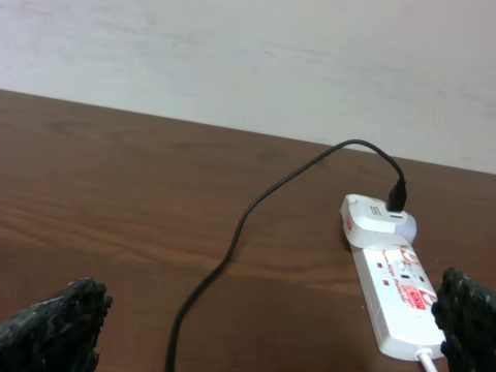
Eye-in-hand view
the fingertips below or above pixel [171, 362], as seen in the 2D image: Above
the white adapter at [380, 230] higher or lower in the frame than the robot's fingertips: Higher
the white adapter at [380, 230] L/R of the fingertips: Right
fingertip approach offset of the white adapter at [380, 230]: 21.5 cm
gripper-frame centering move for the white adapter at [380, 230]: 11.8 cm right, 11.1 cm down
